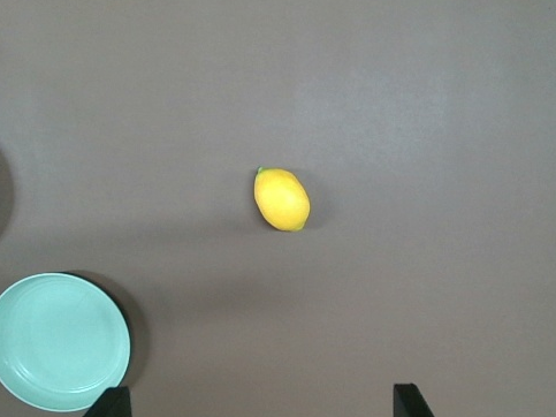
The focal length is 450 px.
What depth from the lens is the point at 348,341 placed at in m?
0.61

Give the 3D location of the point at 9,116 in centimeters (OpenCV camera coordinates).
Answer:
(-35.3, -12.0, 60.0)

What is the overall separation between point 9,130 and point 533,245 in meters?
0.71

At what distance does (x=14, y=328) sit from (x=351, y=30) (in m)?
0.60

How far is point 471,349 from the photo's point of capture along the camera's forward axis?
0.60 meters

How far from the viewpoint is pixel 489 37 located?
55.6cm

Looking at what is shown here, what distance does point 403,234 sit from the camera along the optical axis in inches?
23.15

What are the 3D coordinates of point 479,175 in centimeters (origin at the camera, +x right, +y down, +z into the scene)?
(26.4, -4.3, 57.4)

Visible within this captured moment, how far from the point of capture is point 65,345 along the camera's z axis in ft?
2.04

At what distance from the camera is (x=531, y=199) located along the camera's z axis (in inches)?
22.58

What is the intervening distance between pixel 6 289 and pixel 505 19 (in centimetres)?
73.6

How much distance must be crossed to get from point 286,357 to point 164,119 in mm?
362

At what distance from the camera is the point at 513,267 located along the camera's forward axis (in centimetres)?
58.4

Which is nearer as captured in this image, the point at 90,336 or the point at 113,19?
the point at 113,19

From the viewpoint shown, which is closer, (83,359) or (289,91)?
(289,91)

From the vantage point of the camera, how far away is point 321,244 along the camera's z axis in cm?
59.6

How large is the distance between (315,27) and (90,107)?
30.9 centimetres

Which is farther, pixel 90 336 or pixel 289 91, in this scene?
pixel 90 336

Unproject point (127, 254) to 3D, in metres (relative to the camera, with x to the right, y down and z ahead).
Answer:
(-0.205, 0.062, 0.612)

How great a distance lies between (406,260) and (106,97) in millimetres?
450

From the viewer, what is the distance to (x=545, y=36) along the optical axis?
55.2 centimetres
